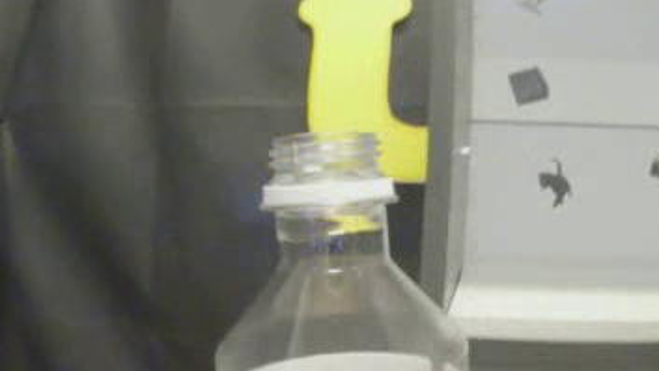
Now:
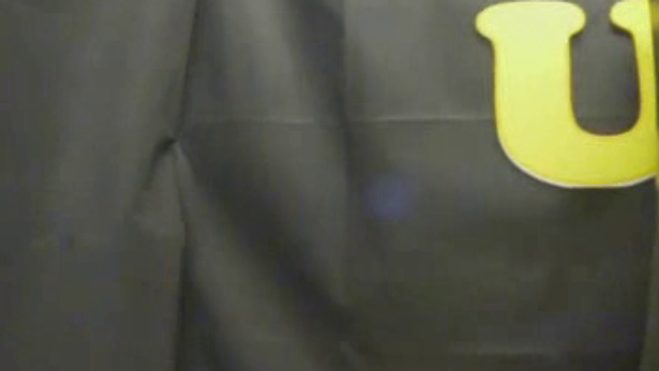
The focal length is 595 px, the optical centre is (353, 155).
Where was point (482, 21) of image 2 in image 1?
[305, 7]
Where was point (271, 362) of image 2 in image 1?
[83, 350]
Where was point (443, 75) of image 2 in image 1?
[261, 61]
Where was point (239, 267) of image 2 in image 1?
[55, 250]
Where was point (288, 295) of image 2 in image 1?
[99, 281]
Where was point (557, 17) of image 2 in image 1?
[382, 4]
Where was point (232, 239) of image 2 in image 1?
[49, 222]
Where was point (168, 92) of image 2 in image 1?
[3, 72]
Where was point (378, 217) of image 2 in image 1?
[184, 204]
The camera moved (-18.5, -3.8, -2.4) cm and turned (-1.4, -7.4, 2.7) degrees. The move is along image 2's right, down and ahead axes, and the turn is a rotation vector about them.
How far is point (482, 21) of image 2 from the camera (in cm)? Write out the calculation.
Same point in image 1: (305, 7)
Lens distortion: too large to triangulate
Estimated depth ~ 94.4 cm
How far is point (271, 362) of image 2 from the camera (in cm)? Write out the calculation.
Same point in image 1: (83, 350)
Lens distortion: too large to triangulate
Estimated depth ~ 100.6 cm
